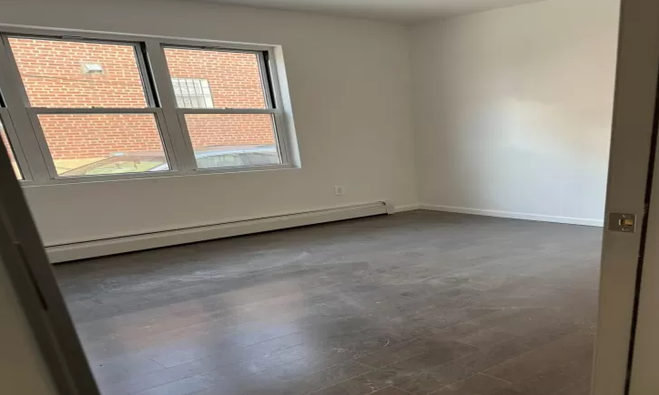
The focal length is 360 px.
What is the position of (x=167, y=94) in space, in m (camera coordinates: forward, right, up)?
(3.91, -1.74, 1.11)

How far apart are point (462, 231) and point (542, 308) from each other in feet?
6.18

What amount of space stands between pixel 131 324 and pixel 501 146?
168 inches

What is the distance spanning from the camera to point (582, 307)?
2.07 m

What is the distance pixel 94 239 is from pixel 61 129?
1.11 metres

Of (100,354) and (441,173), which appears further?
(441,173)

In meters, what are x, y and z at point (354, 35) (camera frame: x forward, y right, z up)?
(4.69, 0.32, 2.09)

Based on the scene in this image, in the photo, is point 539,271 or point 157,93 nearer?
point 539,271

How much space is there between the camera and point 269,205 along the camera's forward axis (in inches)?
173

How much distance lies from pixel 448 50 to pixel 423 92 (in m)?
0.61

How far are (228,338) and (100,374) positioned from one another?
0.59 metres

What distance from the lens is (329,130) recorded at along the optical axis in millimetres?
4678

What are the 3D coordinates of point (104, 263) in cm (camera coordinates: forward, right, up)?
(342, -213, -62)

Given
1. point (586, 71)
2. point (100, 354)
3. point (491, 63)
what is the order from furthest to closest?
1. point (491, 63)
2. point (586, 71)
3. point (100, 354)

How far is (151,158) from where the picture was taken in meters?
3.91

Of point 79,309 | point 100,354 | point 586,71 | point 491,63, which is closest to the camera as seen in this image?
point 100,354

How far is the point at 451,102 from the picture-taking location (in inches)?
190

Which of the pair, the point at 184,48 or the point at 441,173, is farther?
the point at 441,173

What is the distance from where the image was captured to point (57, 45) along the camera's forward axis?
3.45 metres

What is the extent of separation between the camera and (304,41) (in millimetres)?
4396

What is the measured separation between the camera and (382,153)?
5.11m

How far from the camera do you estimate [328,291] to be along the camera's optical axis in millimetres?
2496

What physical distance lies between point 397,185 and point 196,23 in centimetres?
325
